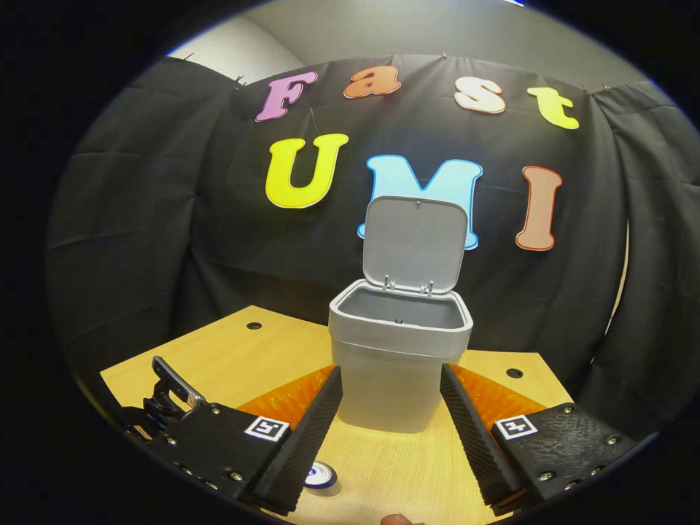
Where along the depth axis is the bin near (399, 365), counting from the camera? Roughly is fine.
27 cm.

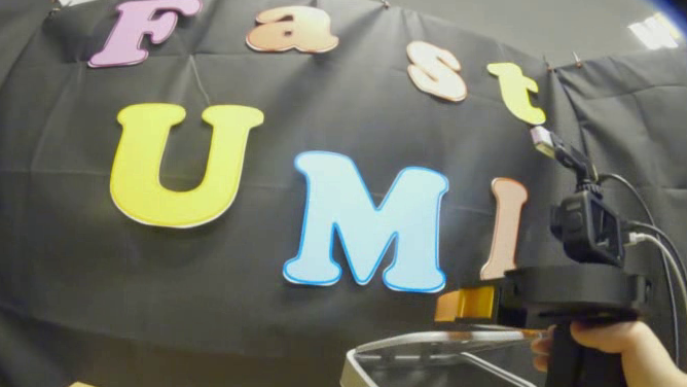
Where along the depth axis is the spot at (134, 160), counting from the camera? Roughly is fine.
65 cm.

